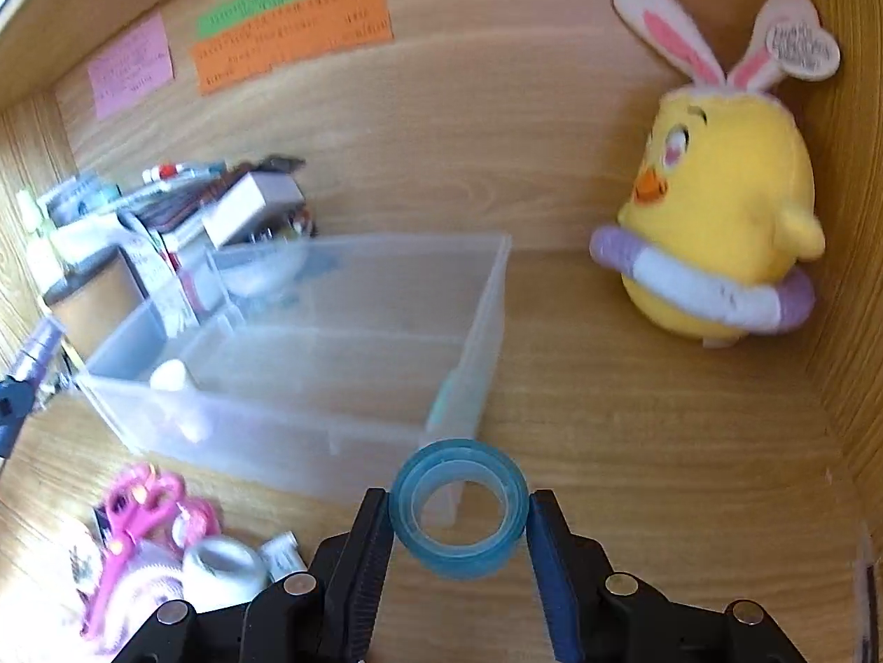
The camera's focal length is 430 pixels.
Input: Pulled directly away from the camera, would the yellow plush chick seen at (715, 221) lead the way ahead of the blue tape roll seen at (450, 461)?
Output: yes
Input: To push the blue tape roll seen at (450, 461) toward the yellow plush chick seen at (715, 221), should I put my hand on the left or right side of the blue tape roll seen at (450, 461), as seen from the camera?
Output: left
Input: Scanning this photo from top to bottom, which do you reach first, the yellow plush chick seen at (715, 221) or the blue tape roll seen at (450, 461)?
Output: the yellow plush chick
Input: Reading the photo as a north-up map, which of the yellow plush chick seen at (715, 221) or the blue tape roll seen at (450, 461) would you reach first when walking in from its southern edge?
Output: the blue tape roll
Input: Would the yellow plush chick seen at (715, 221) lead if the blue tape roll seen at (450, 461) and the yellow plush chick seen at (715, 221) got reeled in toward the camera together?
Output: no
